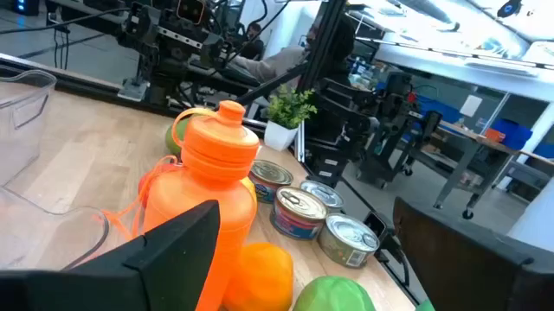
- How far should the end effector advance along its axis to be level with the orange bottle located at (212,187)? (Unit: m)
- 0.061m in the pointing direction.
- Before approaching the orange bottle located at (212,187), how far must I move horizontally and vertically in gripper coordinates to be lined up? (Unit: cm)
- Move the gripper 5.2cm to the left and 2.1cm down.
